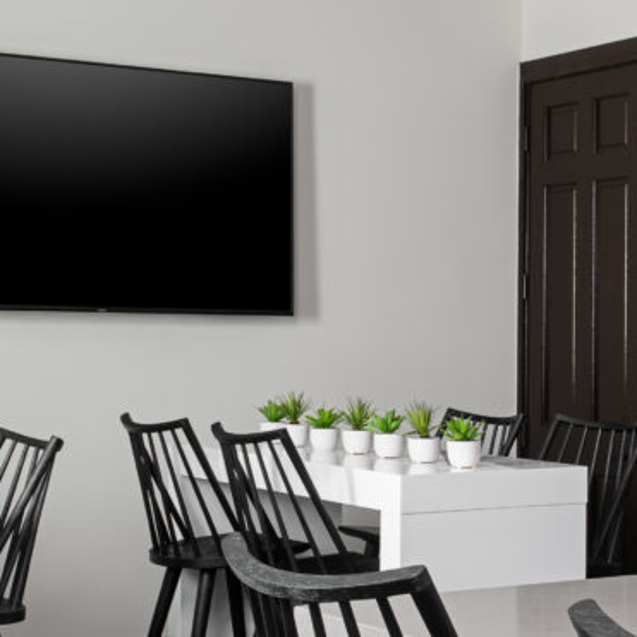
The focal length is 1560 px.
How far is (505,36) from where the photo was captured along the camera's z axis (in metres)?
6.07

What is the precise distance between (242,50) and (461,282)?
122 cm

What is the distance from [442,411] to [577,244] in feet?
2.65

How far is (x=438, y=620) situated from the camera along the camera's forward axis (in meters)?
1.45

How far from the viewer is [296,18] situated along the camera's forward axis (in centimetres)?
566

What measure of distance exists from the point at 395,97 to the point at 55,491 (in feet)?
6.36

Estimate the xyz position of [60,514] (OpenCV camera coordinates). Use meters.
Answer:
(-0.86, 0.65, 5.21)

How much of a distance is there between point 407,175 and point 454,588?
248 cm

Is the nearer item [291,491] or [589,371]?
[291,491]

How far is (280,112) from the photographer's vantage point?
5592mm

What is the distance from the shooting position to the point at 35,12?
521 centimetres

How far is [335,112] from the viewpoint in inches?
226

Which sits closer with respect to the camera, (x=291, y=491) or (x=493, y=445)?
(x=291, y=491)

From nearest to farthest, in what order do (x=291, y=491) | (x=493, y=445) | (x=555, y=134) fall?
(x=291, y=491)
(x=493, y=445)
(x=555, y=134)

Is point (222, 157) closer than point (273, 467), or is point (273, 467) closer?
point (273, 467)

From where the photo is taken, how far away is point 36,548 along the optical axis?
516cm

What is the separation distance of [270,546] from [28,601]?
5.45 feet

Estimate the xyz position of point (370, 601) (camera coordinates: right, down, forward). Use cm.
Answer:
(7, 37, 202)

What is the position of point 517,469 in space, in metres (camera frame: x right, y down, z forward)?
(0.49, 0.37, 3.85)

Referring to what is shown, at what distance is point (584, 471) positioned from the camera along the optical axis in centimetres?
390

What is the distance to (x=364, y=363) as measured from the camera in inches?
228

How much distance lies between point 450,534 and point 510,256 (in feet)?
8.43

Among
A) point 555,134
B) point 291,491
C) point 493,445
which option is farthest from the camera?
point 555,134
